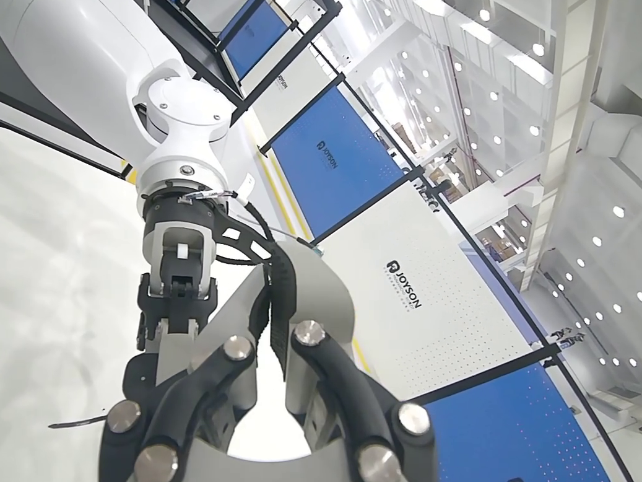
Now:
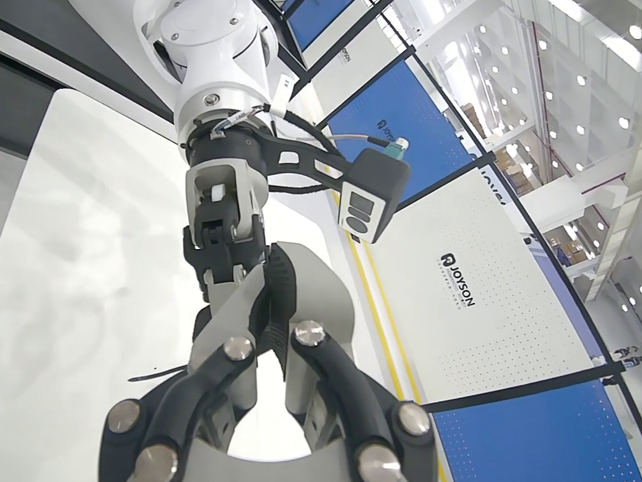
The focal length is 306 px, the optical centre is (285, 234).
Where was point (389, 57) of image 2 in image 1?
[322, 84]
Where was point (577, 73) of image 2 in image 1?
[490, 90]
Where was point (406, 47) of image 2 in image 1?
[337, 74]
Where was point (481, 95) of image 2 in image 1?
[409, 115]
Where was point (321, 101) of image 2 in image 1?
[263, 126]
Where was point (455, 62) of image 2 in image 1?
[382, 86]
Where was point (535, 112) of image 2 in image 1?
[456, 127]
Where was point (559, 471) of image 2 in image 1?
[517, 454]
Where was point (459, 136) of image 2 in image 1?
[391, 153]
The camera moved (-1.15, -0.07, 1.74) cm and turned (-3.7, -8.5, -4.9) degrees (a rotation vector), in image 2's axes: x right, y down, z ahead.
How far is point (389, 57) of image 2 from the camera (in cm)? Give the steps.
Same point in image 1: (322, 84)
Lens distortion: small
Corrected for the turn = (322, 84) rotated by (3.7, 8.5, 4.9) degrees = (386, 59)
Shift in x = 386 - 389 = -3 px, too small to triangulate
Depth ≈ 166.9 cm
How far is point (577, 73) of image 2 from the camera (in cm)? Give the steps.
Same point in image 1: (490, 90)
Lens distortion: too large to triangulate
Depth ≈ 281.0 cm
